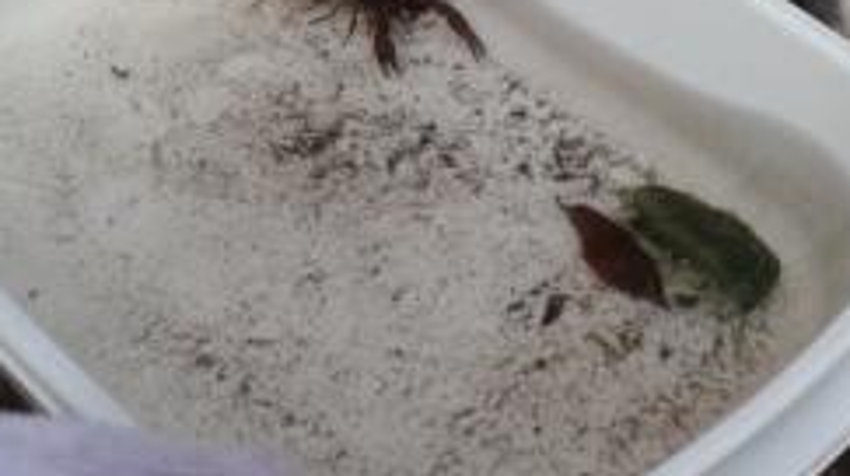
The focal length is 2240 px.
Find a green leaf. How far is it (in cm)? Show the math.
Location: (704, 243)
Endpoints: (627, 190), (774, 285)
Apparent size = √((774 − 627)² + (285 − 190)²) = 175 px
Physical size ≈ 5.4 cm
Distance = focal length × physical size / apparent size = 2240 × 5.4 / 175 = 69.1 cm
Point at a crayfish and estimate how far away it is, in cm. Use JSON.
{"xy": [383, 1], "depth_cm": 76.8}
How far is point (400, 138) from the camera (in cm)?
75.0
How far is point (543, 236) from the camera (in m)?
0.716
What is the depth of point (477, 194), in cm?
73.1
